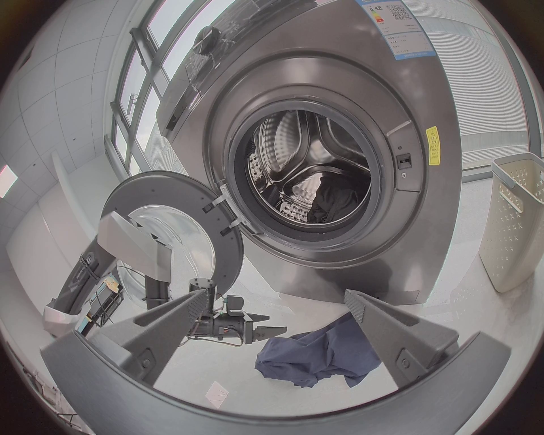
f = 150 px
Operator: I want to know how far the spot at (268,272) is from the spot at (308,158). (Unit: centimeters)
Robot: 44.4 cm
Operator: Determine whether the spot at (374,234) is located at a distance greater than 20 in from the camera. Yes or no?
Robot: No
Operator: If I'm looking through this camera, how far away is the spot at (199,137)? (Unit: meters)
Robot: 0.298 m
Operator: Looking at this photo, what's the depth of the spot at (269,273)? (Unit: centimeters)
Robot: 53.7 cm
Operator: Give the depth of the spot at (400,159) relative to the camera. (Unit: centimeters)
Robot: 16.4 cm
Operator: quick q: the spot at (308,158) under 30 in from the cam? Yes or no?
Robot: Yes
